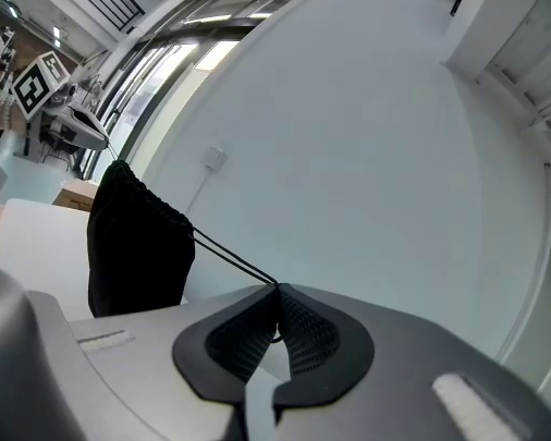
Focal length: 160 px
How far off is the point at x=325, y=228 from whoever took this picture?
1. 55.9 cm
2. 115.4 cm
-> 1
If you measured from the camera, would the point at x=305, y=168 or the point at x=204, y=195 be closer?
1. the point at x=305, y=168
2. the point at x=204, y=195
-> 1
Which object lies further away from the lens, the point at x=163, y=65 or the point at x=253, y=200?
1. the point at x=253, y=200
2. the point at x=163, y=65
-> 2
Estimate the camera's range to the point at x=393, y=75.
1. 25.5 cm
2. 49.9 cm
-> 2
From where this photo was taken, how far away is the point at x=412, y=207?
1. 49.4 cm
2. 29.8 cm
-> 1
Based on this photo, what's the distance between the point at x=393, y=75 and the point at x=305, y=168?
1. 67.2 cm
2. 17.5 cm
3. 131.9 cm
4. 34.3 cm
-> 1
